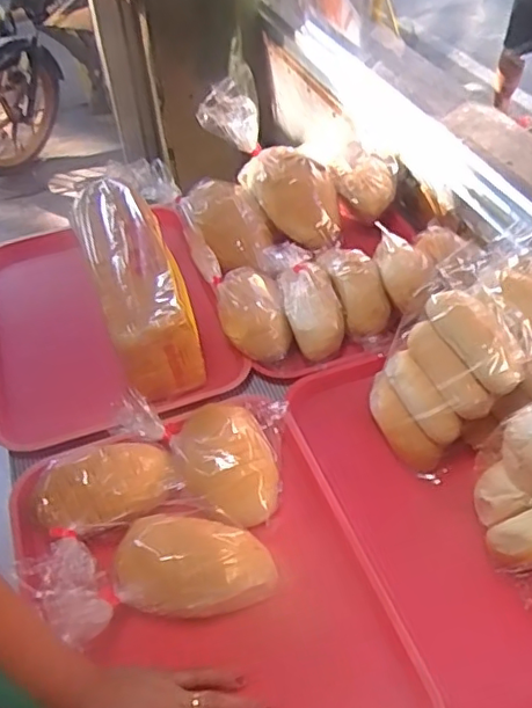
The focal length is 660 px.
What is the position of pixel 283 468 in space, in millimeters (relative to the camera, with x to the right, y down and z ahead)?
(18, 119, 683)

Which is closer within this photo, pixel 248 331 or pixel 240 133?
pixel 248 331

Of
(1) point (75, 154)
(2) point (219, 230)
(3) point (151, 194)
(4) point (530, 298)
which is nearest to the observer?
(4) point (530, 298)

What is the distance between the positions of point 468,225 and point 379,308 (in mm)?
173

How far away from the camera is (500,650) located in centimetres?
57.6

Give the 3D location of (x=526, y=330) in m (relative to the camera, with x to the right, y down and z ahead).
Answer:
(0.242, -0.021, 0.611)

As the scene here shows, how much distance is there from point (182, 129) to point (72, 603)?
4.184 ft

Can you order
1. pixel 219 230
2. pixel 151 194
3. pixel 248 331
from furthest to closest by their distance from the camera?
pixel 151 194, pixel 219 230, pixel 248 331

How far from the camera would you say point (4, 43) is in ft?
7.493

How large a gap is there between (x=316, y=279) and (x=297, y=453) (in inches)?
8.51

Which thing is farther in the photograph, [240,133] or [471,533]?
[240,133]

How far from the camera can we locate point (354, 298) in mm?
780

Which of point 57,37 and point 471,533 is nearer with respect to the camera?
point 471,533

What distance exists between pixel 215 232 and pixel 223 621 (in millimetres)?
511

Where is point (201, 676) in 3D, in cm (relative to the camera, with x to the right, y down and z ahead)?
(-5.3, 26.4, 53.3)

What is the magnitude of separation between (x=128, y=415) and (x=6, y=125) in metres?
2.125

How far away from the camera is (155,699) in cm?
50.8

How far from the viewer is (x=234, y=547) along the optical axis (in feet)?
1.872

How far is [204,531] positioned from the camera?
0.583 m

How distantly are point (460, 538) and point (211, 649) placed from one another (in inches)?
10.41

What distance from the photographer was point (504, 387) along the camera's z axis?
1.966 feet

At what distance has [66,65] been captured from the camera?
7.763 feet

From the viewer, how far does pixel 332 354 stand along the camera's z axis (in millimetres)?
778
